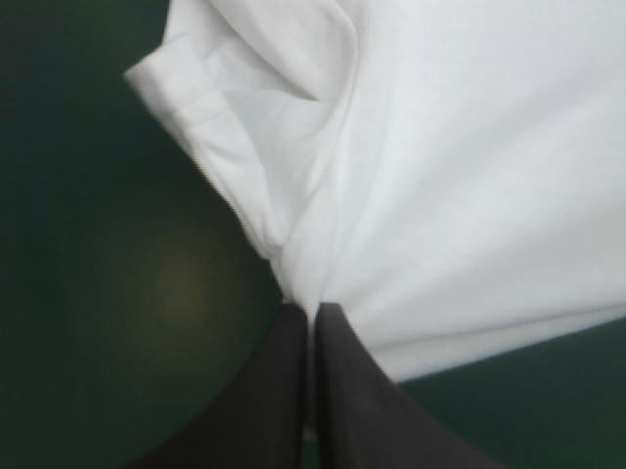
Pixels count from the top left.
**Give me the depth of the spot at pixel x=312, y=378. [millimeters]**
110mm.

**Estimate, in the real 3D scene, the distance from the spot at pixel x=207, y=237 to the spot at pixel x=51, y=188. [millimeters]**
97mm.

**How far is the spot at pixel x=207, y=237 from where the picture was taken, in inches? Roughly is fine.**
11in.

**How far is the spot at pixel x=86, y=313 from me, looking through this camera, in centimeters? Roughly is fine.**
28cm.

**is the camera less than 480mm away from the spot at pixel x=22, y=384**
Yes.

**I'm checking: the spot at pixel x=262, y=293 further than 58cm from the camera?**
No.

